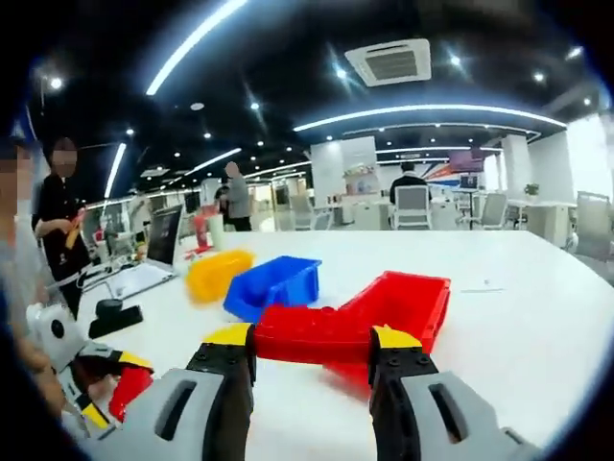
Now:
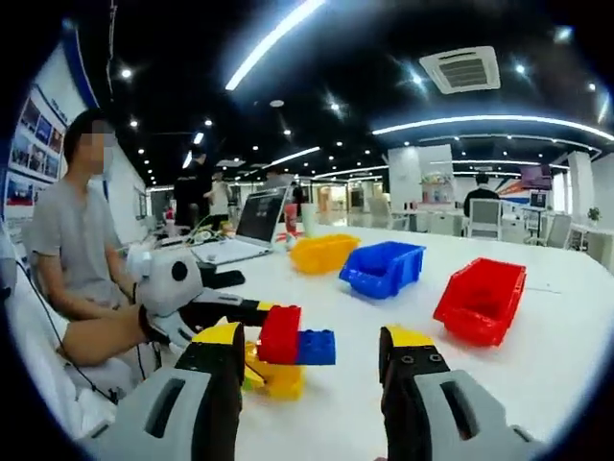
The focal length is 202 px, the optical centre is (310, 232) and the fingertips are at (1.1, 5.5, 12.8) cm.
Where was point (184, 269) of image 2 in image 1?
[61, 326]
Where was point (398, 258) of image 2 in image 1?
[278, 286]
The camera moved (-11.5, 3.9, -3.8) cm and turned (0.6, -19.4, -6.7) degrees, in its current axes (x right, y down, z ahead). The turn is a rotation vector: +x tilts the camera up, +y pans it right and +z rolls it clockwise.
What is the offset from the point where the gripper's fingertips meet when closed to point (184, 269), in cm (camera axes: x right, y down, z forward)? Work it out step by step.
In image 1: (61, 326)
Lens distortion: too large to triangulate
Estimated depth ≈ 19.1 cm
Right of the camera ≈ -14.1 cm
Down from the camera ≈ 4.2 cm
From the fingertips = (right, down, depth) - fingertips = (-14.1, 4.2, 19.1) - (1.1, 5.5, 12.8) = (-15.2, -1.3, 6.3) cm
Between the fingers? no
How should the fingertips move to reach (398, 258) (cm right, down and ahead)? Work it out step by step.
In image 1: (278, 286)
Lens distortion: too large to triangulate
Estimated depth ≈ 33.7 cm
Right of the camera ≈ 15.7 cm
Down from the camera ≈ 4.8 cm
From the fingertips = (right, down, depth) - fingertips = (15.7, 4.8, 33.7) - (1.1, 5.5, 12.8) = (14.6, -0.7, 20.9) cm
Between the fingers? no
